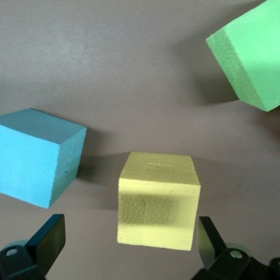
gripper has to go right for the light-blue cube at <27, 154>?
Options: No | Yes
No
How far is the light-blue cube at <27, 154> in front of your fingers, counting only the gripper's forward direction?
1.1 cm
